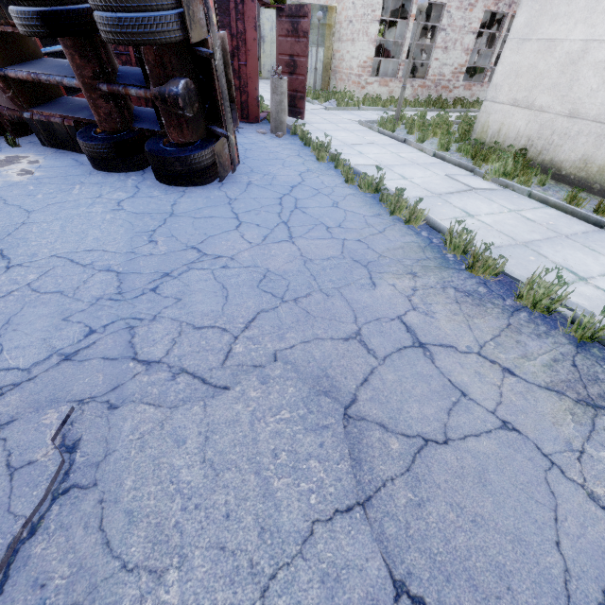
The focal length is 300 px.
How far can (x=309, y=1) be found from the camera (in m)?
19.3

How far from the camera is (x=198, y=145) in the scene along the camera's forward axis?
17.9 ft

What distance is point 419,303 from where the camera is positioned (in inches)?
133

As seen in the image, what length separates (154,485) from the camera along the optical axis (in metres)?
1.83

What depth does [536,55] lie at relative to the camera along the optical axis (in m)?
7.29

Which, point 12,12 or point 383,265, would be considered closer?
point 383,265

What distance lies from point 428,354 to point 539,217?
4638 millimetres

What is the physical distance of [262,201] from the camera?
530cm

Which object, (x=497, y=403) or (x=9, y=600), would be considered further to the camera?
(x=497, y=403)

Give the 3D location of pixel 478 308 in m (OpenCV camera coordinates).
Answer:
(1.97, 0.07, 3.39)

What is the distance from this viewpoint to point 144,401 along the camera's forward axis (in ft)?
7.47

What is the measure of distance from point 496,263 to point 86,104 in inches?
337

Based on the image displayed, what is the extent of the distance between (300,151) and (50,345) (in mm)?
7242

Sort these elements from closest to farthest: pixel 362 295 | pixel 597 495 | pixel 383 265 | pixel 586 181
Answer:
pixel 597 495, pixel 362 295, pixel 383 265, pixel 586 181

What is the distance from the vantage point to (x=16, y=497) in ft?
5.64

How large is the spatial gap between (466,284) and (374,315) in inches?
56.3

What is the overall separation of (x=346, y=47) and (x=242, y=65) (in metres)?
10.6

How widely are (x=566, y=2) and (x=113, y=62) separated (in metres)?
9.52

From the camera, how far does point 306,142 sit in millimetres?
8383

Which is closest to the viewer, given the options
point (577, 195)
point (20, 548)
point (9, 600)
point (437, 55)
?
point (9, 600)

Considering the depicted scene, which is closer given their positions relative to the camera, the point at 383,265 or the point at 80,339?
the point at 80,339

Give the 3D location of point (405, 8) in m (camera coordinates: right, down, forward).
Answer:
(6.46, -18.54, 19.05)

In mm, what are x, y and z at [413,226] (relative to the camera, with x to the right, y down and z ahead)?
(1806, -1237, 4918)
